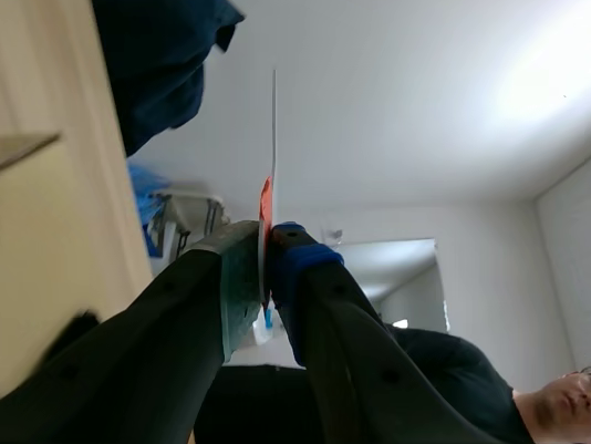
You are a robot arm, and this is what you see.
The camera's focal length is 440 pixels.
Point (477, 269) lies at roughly 2.4 m from the camera.
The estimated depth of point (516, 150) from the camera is 1.9 m.
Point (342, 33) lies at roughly 1.3 m from the camera.
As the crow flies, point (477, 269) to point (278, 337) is 1.2 m.
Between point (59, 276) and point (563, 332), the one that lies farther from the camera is point (563, 332).
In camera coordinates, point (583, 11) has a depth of 1.2 m.
